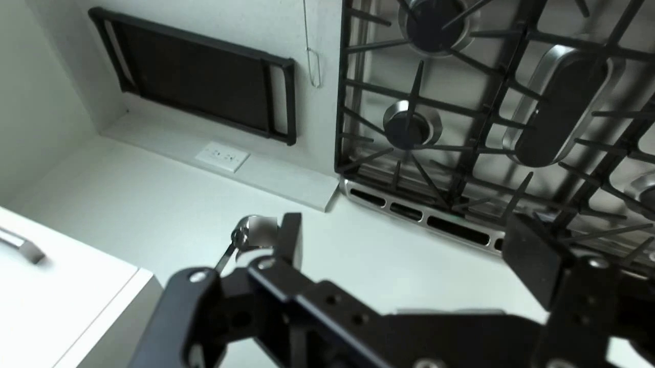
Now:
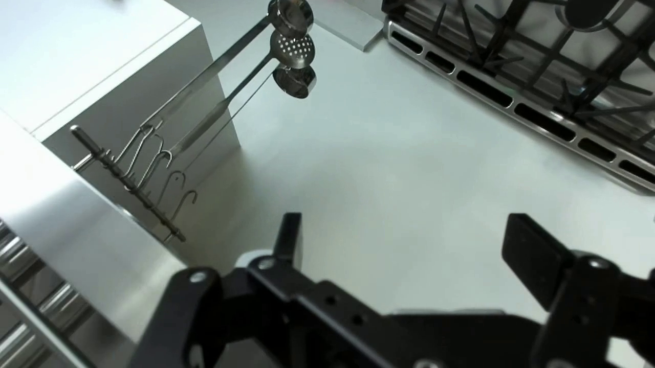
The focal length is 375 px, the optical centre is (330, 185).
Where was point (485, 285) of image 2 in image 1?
out of view
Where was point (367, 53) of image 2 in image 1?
[329, 213]
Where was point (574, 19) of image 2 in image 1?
[526, 161]
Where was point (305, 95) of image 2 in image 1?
hidden
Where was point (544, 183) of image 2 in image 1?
hidden
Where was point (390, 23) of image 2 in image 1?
[346, 182]
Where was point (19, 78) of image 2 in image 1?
out of view
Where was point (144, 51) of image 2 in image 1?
[80, 338]
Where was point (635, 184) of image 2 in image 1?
hidden
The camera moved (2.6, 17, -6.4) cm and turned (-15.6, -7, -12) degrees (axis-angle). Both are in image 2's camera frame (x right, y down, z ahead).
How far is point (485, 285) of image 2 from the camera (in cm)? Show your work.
Match in image 1: out of view, so can't triangulate
Depth by eye ≈ 72.8 cm
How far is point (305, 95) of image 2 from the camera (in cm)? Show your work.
Match in image 1: hidden, so can't triangulate
Depth by eye ≈ 68.8 cm
